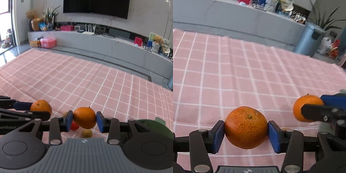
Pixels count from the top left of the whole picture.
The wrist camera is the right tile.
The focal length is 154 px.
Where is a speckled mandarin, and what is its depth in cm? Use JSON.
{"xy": [245, 130], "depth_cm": 13.8}
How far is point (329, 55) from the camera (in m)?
2.06
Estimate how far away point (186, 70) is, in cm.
31.8
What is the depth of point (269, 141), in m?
0.25
